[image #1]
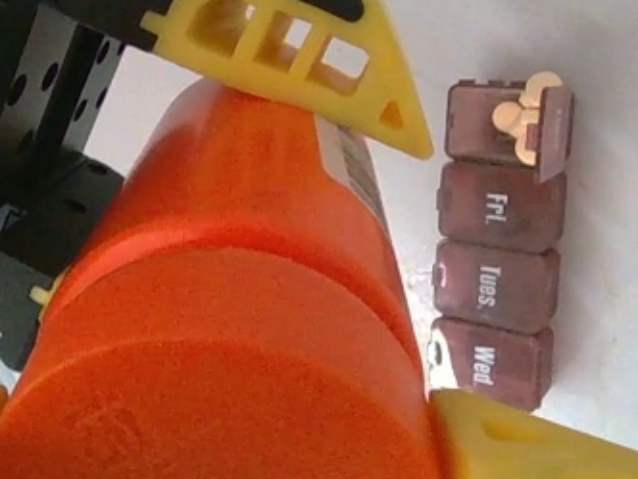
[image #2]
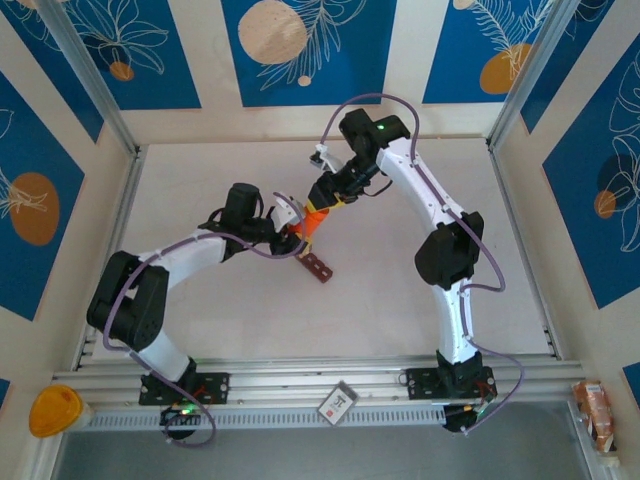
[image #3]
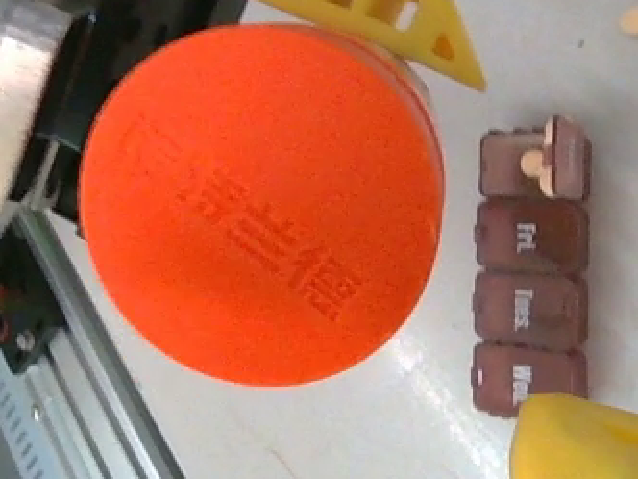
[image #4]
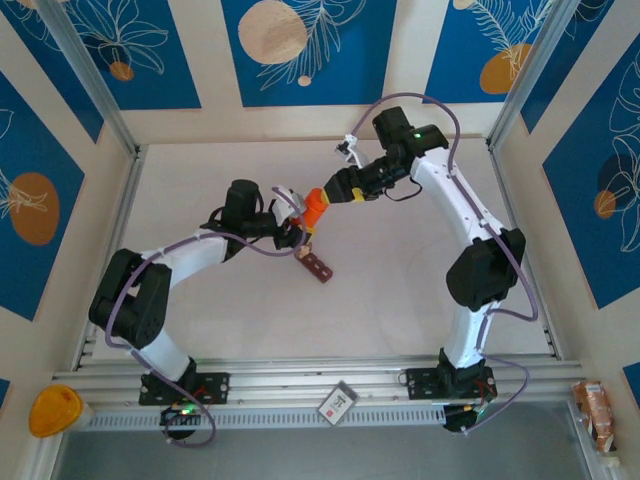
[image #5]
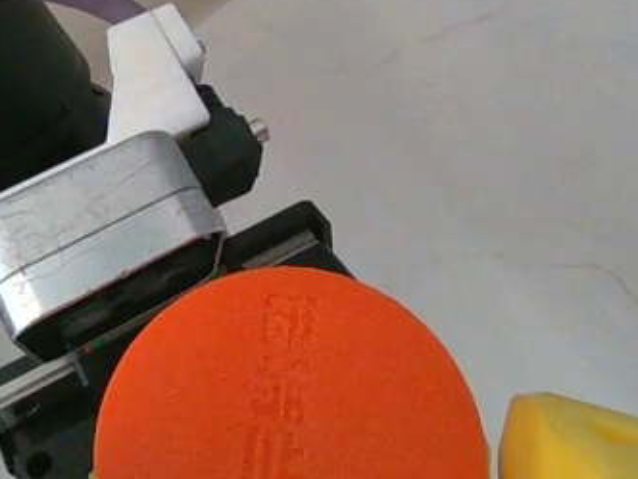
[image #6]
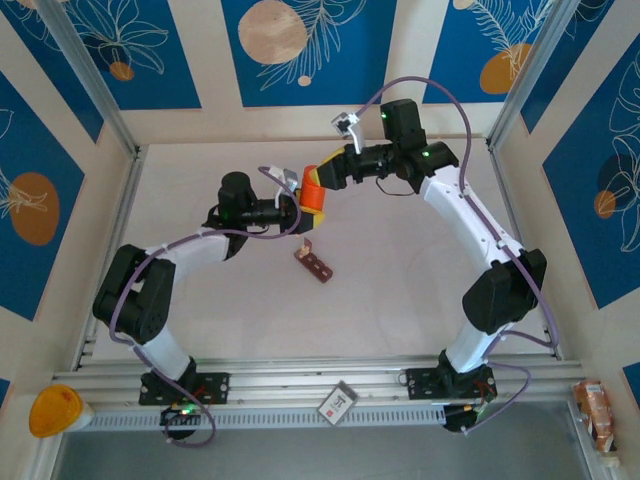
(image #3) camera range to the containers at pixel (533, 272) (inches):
12.2
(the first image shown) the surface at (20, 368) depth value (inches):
6.1
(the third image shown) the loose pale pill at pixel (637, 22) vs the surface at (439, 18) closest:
surface at (439, 18)
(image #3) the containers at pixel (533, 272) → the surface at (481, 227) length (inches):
1.0
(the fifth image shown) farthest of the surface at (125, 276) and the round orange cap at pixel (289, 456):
surface at (125, 276)
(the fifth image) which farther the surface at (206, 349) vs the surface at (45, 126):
surface at (45, 126)
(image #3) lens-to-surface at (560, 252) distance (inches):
11.9
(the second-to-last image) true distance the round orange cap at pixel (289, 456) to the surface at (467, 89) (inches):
18.3
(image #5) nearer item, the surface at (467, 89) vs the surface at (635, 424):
surface at (635, 424)
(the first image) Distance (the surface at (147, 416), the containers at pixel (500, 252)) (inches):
8.3
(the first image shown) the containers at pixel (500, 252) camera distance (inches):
10.6
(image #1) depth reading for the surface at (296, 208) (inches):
3.8
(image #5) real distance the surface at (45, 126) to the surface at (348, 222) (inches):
12.7
